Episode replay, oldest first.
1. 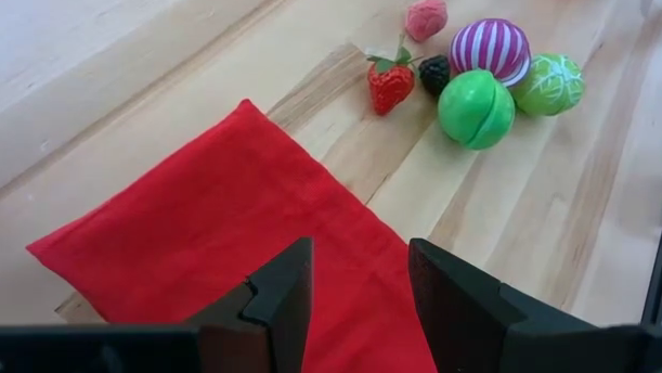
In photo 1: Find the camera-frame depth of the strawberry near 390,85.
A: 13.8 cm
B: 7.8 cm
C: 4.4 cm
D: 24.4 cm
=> D: 24.4 cm
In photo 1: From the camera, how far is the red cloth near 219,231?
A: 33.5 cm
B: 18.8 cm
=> B: 18.8 cm
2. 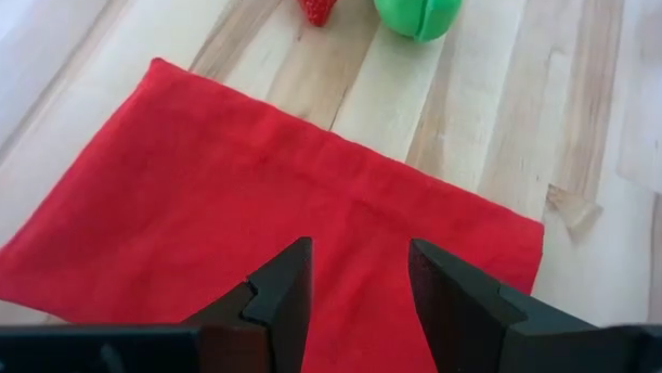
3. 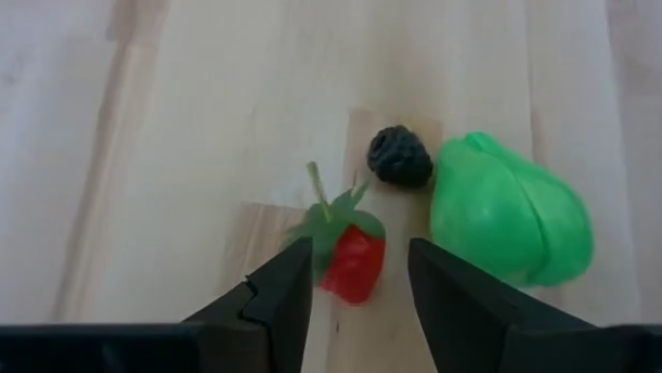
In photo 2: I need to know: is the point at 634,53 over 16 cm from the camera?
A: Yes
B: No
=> A: Yes
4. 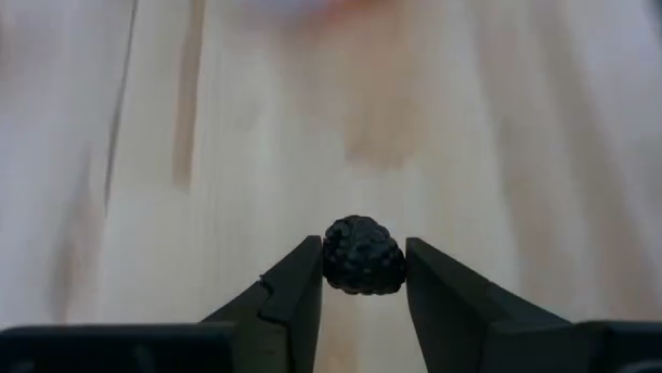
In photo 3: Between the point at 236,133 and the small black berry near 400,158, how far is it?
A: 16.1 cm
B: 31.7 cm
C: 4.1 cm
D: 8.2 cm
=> D: 8.2 cm
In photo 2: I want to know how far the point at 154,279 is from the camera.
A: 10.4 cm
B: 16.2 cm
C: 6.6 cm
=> B: 16.2 cm
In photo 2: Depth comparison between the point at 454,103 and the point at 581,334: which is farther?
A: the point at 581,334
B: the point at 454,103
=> B: the point at 454,103
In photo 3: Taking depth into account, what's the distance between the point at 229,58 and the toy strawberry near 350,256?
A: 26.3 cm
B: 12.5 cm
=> B: 12.5 cm
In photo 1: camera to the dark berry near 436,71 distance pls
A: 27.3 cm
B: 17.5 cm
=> A: 27.3 cm
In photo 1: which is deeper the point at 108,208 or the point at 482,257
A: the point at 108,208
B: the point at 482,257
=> B: the point at 482,257
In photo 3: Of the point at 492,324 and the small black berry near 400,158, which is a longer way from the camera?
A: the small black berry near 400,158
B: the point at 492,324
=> A: the small black berry near 400,158
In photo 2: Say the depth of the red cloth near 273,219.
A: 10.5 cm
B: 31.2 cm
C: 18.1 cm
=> C: 18.1 cm
